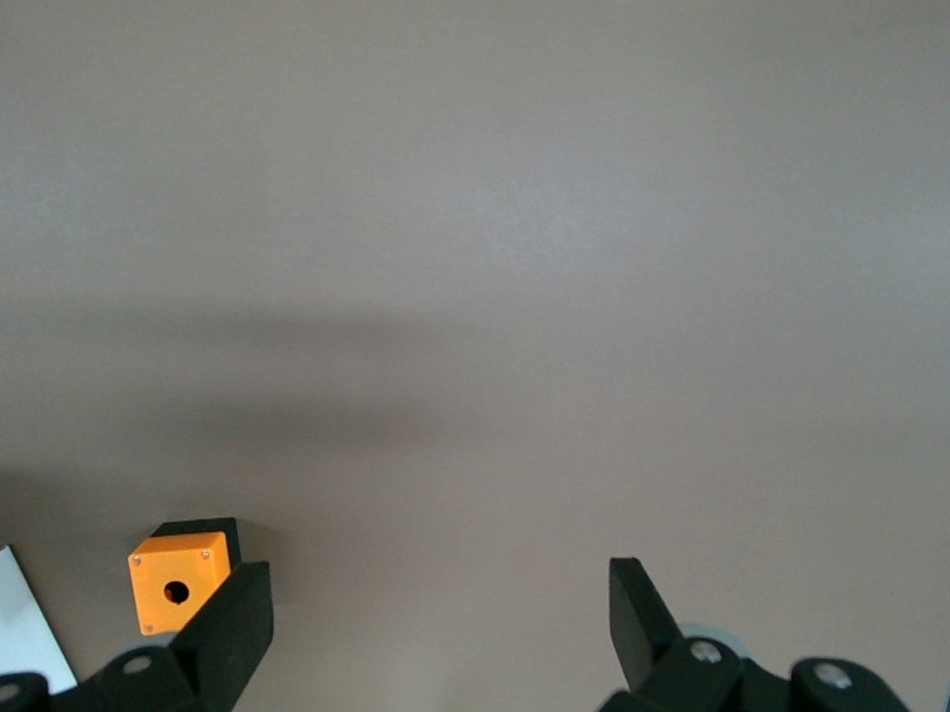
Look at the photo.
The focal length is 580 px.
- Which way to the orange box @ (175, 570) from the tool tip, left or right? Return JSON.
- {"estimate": "left"}
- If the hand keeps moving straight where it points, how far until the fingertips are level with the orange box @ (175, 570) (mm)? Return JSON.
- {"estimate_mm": 321}
